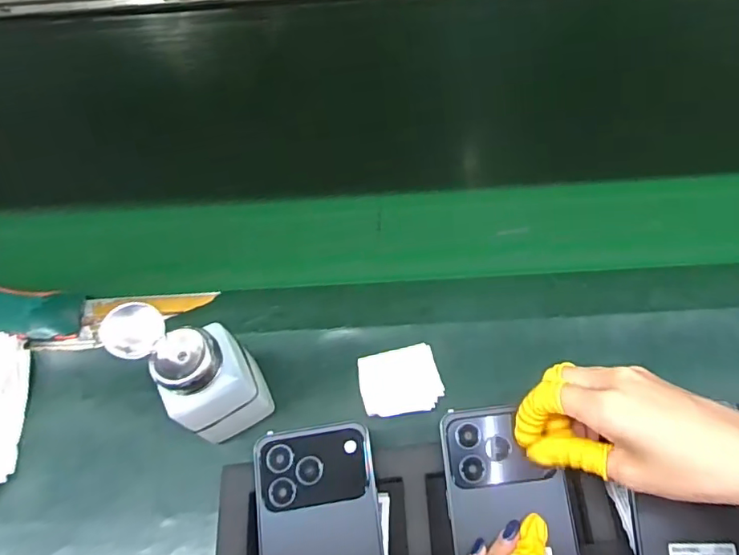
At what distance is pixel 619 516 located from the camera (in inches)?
13.55

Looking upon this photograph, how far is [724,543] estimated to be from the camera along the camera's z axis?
0.315m

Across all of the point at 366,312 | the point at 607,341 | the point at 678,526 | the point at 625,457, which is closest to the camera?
the point at 625,457

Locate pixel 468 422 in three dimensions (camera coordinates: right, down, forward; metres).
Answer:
(0.065, 0.095, 0.351)

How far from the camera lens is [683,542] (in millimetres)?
322

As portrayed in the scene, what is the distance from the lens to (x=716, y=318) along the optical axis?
0.415 m

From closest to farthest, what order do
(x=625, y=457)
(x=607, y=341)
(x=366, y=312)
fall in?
(x=625, y=457)
(x=607, y=341)
(x=366, y=312)

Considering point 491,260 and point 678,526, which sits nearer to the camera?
point 678,526

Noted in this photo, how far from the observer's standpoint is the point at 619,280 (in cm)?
43.4

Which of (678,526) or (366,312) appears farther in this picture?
(366,312)

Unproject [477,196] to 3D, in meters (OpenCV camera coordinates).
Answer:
(0.102, -0.076, 0.497)

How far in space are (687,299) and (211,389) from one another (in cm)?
37.3

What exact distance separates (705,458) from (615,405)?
4.9 cm

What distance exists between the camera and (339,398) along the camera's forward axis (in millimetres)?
416

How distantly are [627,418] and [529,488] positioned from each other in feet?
0.302

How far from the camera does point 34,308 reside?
475mm

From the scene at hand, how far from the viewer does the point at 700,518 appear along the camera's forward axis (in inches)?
12.53

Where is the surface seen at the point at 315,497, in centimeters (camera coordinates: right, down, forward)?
(-3.3, 14.0, 34.9)

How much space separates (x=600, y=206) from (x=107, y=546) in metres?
0.471

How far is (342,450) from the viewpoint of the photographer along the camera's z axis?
35.4 centimetres

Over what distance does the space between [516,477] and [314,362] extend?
17.6cm

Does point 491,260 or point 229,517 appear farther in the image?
point 491,260

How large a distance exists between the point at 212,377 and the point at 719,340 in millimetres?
380
